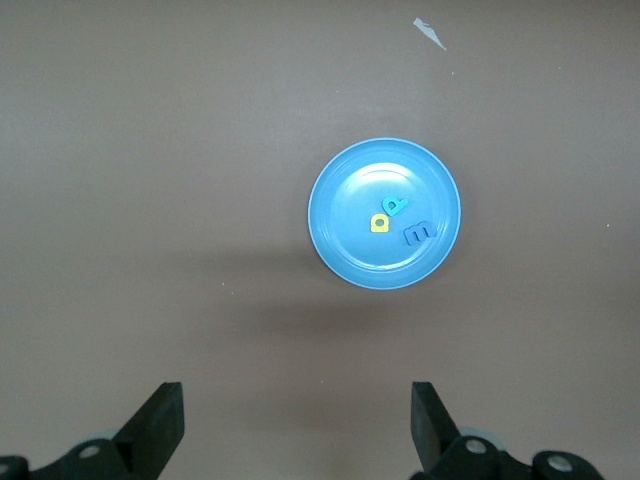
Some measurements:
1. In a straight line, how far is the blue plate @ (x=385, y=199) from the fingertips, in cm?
38.1cm
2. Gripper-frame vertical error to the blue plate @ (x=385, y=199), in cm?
up 9.0cm
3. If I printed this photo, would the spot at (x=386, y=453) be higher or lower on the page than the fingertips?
lower
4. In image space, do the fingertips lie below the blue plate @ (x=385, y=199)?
yes
